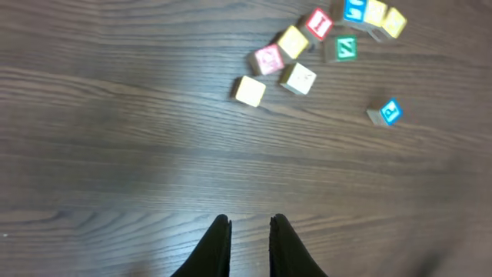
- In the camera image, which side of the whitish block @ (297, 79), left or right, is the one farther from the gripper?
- Right.
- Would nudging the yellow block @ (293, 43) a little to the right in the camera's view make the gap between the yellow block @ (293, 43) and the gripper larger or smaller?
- Larger.
